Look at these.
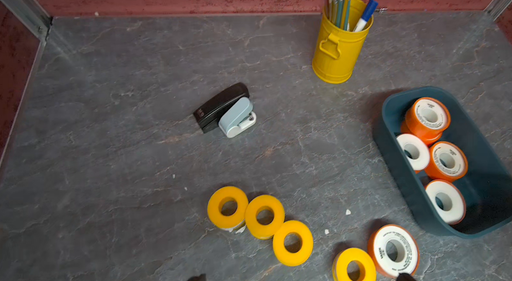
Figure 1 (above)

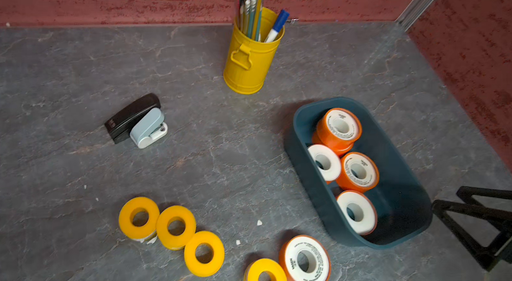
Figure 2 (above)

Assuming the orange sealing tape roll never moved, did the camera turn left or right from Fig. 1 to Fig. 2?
right

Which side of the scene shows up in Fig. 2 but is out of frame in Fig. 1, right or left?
right

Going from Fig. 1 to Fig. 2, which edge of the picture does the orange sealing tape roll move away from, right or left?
right

